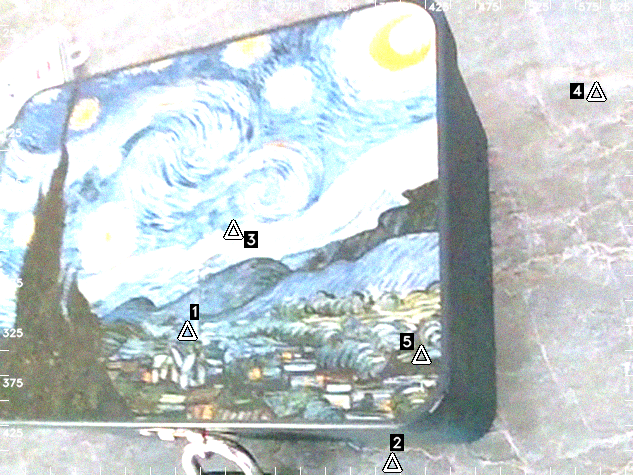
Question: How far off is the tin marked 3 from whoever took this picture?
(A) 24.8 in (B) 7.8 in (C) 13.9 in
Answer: B

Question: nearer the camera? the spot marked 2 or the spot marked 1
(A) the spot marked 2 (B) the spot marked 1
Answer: B

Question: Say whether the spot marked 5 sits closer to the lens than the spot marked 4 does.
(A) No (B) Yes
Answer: B

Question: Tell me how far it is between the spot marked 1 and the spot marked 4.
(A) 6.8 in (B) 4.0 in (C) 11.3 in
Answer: A

